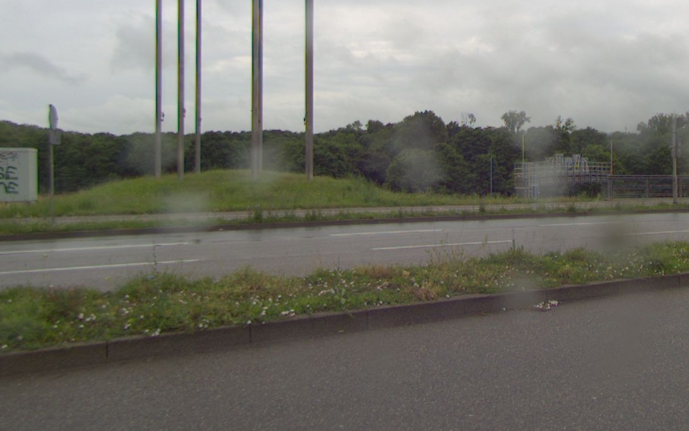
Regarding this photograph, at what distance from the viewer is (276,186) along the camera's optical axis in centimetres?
2612

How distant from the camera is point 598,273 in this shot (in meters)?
6.73

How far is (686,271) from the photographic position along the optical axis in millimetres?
7125

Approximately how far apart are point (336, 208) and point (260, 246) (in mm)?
7517

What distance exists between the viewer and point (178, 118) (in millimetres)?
31745

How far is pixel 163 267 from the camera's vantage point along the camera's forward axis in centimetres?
647

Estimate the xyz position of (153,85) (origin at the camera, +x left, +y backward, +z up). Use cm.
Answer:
(972, -3441, 649)

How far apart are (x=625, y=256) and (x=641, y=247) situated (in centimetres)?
71

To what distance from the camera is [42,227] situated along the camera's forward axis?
16857 millimetres

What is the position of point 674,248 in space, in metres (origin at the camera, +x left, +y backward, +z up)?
(-4.39, -7.94, -0.46)

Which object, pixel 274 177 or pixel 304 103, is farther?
pixel 304 103

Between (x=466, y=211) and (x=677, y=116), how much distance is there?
1073 centimetres

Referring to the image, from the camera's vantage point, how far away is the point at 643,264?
707cm

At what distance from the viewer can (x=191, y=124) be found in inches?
1490

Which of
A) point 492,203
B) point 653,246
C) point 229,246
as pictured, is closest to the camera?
point 653,246

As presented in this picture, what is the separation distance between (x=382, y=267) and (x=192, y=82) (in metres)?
33.0

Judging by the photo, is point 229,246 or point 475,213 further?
point 475,213

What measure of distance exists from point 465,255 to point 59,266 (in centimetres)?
570

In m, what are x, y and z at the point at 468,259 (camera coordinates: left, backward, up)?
(-1.44, -7.32, -0.50)

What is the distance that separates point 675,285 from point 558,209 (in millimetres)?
15020

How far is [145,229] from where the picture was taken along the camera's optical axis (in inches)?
685

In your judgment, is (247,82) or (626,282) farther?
(247,82)

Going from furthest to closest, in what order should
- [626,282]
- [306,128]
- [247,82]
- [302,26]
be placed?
[302,26] → [306,128] → [247,82] → [626,282]
